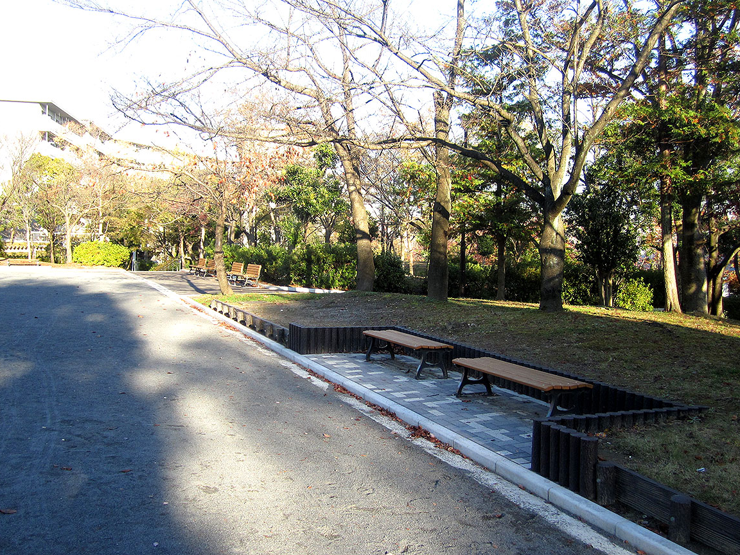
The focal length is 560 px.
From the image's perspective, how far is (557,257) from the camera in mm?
11534

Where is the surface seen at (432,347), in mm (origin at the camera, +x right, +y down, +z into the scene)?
(869, 970, 7850)

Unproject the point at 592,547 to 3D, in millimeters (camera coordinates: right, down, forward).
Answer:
(1387, 1686, 3549)

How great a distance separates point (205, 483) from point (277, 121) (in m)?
9.02

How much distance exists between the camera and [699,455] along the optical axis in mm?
4605

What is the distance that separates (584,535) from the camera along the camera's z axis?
12.1 ft

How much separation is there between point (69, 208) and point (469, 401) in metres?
37.3

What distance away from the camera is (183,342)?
33.9 feet

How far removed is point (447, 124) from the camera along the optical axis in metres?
14.7

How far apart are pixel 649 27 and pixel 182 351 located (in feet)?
39.8

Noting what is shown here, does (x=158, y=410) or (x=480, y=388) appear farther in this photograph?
(x=480, y=388)

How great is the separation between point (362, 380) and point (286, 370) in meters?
1.39

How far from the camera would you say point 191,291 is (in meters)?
20.4

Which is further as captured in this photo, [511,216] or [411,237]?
[411,237]

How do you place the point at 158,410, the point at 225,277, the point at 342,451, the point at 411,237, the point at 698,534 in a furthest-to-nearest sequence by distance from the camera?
the point at 411,237 → the point at 225,277 → the point at 158,410 → the point at 342,451 → the point at 698,534

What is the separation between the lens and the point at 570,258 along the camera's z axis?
885 inches

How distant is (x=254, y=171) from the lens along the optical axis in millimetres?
16762

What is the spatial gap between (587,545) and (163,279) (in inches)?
992

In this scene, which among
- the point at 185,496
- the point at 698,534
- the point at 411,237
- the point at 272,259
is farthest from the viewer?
the point at 411,237

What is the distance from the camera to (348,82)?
11.2m

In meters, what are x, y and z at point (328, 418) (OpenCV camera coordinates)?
(-0.45, 1.54, 6.13)

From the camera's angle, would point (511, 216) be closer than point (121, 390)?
No

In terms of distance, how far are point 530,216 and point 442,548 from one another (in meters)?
16.4
